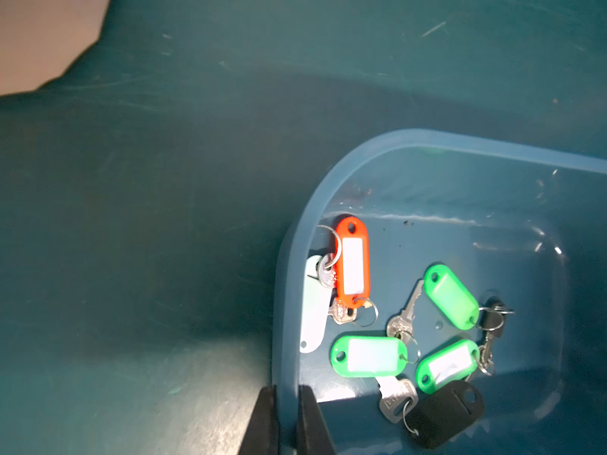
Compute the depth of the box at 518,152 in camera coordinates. Maybe 12 cm.
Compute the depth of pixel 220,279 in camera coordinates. Maybe 14 cm.
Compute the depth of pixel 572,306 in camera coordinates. Maybe 20 cm.
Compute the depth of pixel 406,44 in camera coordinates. Maybe 19 cm.
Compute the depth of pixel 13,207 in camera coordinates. Maybe 11 cm.
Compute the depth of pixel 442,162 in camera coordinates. Maybe 12 cm.
